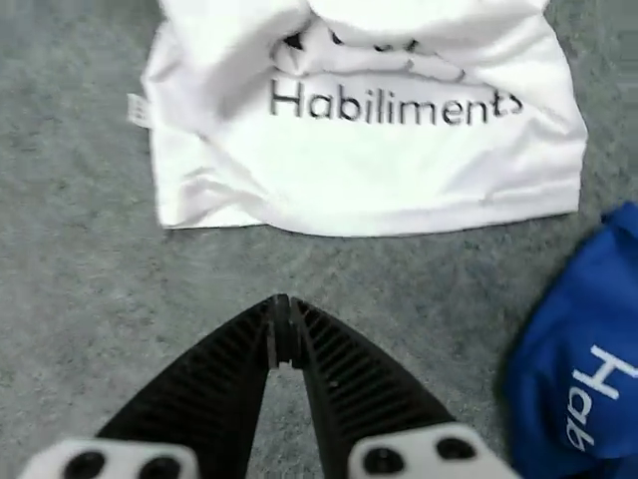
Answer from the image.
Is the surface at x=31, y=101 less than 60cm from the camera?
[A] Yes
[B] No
[A] Yes
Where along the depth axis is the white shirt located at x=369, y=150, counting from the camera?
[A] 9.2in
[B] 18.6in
[A] 9.2in
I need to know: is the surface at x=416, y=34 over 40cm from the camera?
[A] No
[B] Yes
[A] No
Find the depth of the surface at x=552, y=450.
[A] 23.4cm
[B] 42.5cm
[A] 23.4cm
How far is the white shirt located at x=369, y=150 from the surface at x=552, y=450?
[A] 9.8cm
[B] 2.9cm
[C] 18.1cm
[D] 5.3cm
[C] 18.1cm
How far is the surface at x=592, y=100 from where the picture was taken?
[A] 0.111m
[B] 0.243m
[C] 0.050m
[B] 0.243m
